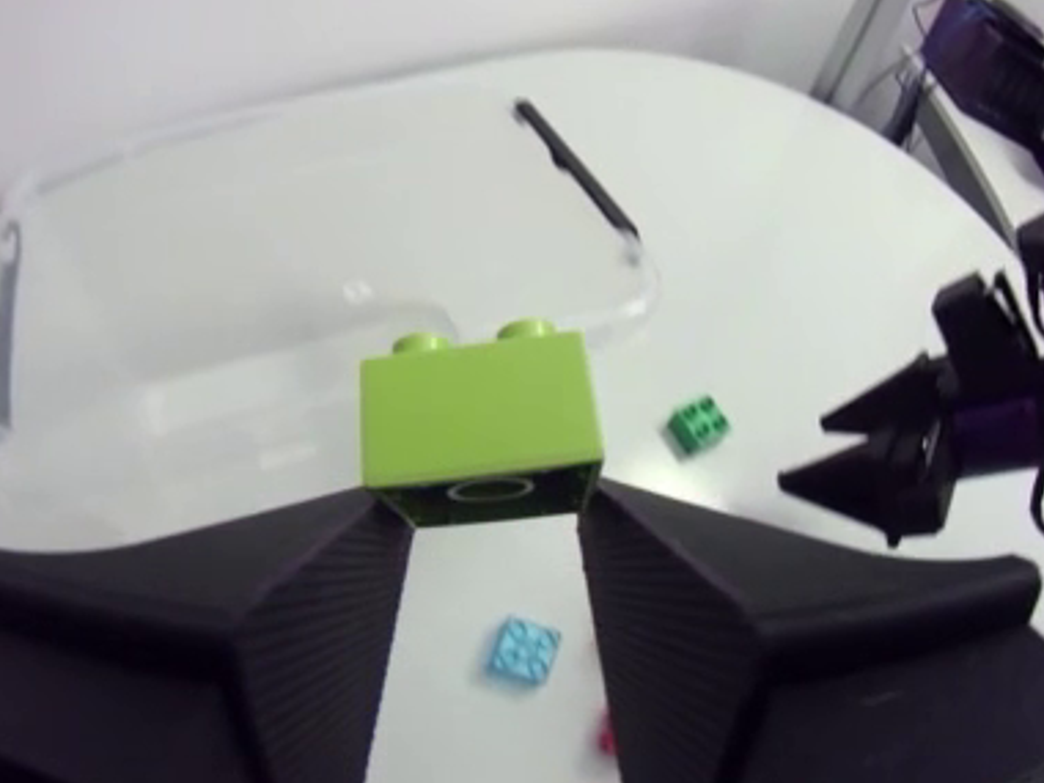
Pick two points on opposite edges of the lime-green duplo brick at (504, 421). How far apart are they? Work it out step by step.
Real size ≈ 3.5 cm
Edges: (362, 437), (594, 411)
Size in the image = √((594 - 362)² + (437 - 411)²) = 233 px
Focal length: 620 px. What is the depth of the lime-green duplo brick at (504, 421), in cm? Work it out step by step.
Distance from the camera = focal length × real size / size in the image = 620 × 3.5 / 233 = 9.3 cm
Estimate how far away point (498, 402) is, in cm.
9.2
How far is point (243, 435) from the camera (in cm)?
19.0
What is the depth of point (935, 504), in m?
0.222
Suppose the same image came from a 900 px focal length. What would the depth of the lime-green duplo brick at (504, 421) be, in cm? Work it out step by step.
Distance from the camera = focal length × real size / size in the image = 900 × 3.5 / 233 = 13.5 cm
